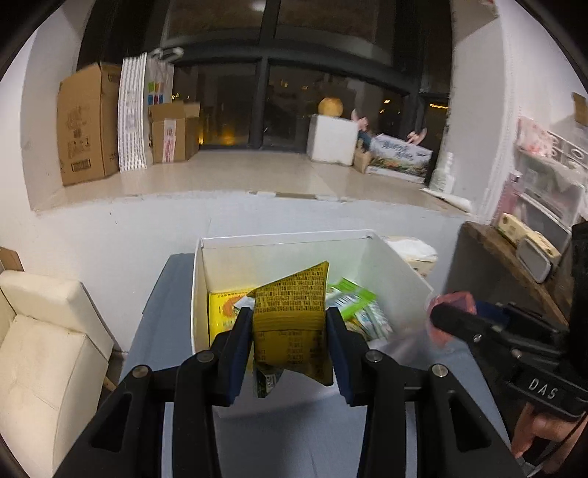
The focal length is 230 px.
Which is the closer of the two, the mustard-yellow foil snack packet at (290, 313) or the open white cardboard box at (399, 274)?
The mustard-yellow foil snack packet
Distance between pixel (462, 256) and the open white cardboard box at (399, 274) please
0.595 m
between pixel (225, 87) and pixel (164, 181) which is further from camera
Pixel (225, 87)
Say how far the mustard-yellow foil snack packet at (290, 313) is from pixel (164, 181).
0.522 m
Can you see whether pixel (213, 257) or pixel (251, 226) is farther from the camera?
Pixel (251, 226)
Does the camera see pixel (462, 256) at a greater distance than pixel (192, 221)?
Yes
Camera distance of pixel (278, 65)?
0.703 m
